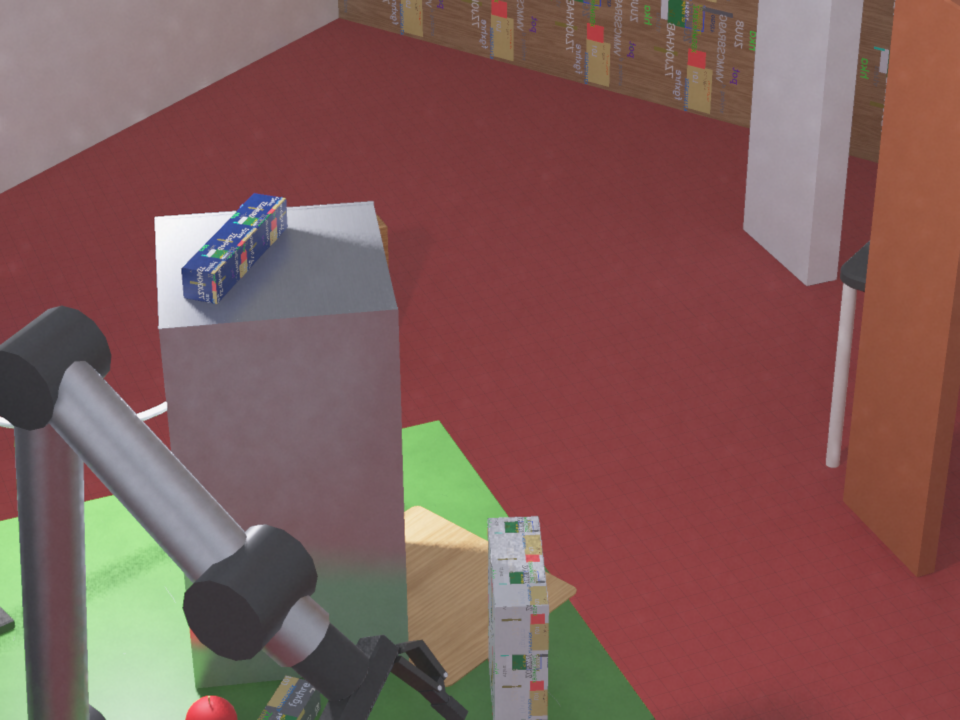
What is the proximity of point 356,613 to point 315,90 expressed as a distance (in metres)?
3.65

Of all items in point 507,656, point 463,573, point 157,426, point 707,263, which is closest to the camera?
point 507,656

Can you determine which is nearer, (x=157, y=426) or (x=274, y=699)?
(x=274, y=699)

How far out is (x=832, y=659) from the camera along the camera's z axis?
148.93 inches

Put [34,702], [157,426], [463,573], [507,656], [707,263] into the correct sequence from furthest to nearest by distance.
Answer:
[707,263] → [157,426] → [463,573] → [507,656] → [34,702]

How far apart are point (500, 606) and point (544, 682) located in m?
0.12

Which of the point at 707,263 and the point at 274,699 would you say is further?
the point at 707,263

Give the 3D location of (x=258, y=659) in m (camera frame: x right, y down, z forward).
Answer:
(-0.264, 0.357, 2.473)

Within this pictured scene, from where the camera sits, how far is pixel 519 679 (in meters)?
2.33

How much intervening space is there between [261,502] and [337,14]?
4220 mm

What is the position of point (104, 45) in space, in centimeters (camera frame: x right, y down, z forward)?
(-100.7, -84.4, 556.0)

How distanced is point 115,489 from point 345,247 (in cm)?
57.1

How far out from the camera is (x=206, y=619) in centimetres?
183.0

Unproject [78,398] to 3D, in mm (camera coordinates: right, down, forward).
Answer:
(-370, 36, 1911)

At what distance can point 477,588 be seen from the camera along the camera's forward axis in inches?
104.07

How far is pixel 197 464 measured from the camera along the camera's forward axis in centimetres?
231.6

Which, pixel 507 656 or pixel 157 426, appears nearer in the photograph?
pixel 507 656

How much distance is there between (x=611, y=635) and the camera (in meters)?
3.85

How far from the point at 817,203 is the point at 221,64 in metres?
1.98

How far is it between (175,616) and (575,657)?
50.6 cm

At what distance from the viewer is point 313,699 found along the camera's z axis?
95.34 inches

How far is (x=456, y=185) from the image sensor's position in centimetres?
542.0

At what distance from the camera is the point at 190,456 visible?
2309 mm
